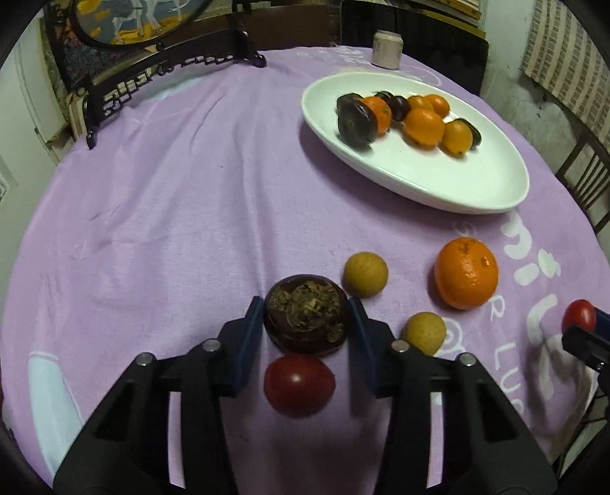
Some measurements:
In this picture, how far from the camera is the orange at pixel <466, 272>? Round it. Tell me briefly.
Approximately 10 cm.

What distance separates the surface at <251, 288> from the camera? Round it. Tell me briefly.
Maybe 13 cm.

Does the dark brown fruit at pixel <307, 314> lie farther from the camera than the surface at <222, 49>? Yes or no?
no

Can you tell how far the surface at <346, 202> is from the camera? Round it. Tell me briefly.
I'd estimate 17 cm.

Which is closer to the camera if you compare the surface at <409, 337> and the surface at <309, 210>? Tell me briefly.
Looks like the surface at <409, 337>.

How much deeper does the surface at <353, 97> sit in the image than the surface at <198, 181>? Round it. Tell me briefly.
By about 3 cm.

